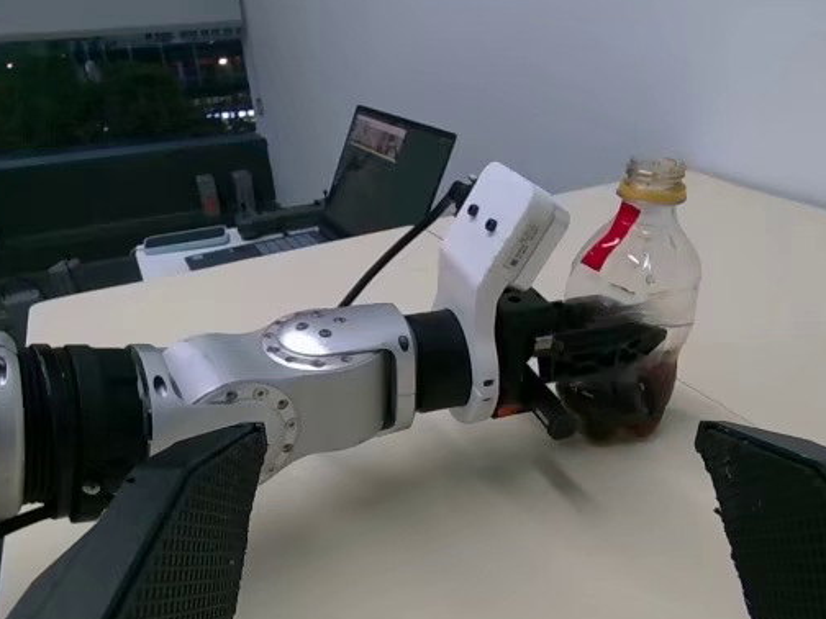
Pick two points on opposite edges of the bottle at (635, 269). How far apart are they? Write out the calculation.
True size ~ 14.8 cm
Edges: (607, 439), (654, 160)
Apparent size = sqrt((654 - 607)**2 + (439 - 160)**2) = 283 px
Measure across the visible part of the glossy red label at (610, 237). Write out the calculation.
True size ~ 3.5 cm
Edges: (590, 266), (633, 206)
Apparent size = sqrt((633 - 590)**2 + (266 - 206)**2) = 74 px
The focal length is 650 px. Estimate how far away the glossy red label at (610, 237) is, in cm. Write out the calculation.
Depth = focal length * true size / apparent size = 650 * 3.5 / 74 = 30.7 cm
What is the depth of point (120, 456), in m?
0.23
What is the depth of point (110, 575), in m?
0.06
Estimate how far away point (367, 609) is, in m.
0.27
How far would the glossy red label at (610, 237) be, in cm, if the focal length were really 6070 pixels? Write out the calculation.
Depth = focal length * true size / apparent size = 6070 * 3.5 / 74 = 287.1 cm
